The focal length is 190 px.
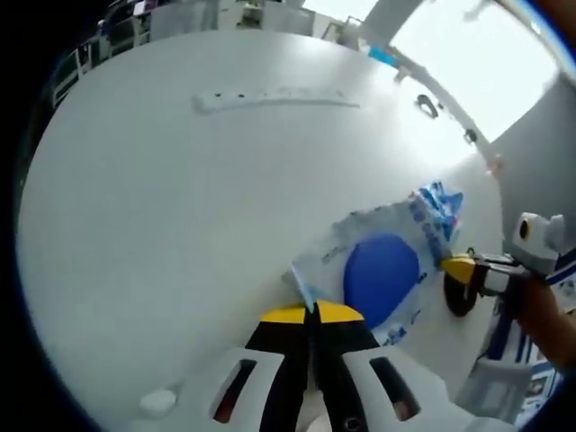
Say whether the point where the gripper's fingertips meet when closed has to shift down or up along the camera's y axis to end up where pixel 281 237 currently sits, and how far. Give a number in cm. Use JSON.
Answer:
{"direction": "up", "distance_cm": 3.7}

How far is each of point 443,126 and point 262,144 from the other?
855mm

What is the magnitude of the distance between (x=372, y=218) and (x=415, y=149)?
0.27 metres

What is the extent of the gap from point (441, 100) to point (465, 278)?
2.31m

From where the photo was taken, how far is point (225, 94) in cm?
20.8

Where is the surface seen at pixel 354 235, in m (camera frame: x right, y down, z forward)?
(0.041, 0.012, 0.160)

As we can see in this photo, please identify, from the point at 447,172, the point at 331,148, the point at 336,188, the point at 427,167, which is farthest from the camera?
the point at 447,172

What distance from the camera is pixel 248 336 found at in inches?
4.65

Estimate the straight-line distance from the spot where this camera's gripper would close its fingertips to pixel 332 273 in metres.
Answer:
0.03

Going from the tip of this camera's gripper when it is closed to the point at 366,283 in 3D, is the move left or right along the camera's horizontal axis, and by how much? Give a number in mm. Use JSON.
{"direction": "right", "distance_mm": 52}

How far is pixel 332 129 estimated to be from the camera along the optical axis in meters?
0.25

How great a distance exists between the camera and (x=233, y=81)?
0.23 m

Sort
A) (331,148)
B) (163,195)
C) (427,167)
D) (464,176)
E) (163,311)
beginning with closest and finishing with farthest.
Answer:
(163,311) → (163,195) → (331,148) → (427,167) → (464,176)

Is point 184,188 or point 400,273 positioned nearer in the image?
point 184,188

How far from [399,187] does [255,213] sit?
204 millimetres

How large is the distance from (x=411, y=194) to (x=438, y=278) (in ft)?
0.42

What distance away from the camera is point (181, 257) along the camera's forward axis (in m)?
0.12

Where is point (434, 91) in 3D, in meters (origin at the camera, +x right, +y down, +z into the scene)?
(1.453, -1.478, 1.412)

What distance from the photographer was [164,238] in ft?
0.40

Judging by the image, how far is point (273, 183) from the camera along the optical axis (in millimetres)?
177

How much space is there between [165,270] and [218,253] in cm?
4.7

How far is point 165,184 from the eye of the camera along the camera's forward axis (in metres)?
0.14

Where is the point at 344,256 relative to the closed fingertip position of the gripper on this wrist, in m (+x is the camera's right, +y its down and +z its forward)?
(0.033, -0.022, 0.024)

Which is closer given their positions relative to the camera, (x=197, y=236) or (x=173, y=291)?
(x=173, y=291)

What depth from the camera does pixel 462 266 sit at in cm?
16.3

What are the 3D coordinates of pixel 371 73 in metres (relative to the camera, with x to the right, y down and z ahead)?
(0.239, -0.545, 0.514)

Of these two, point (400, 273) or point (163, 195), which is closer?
point (163, 195)
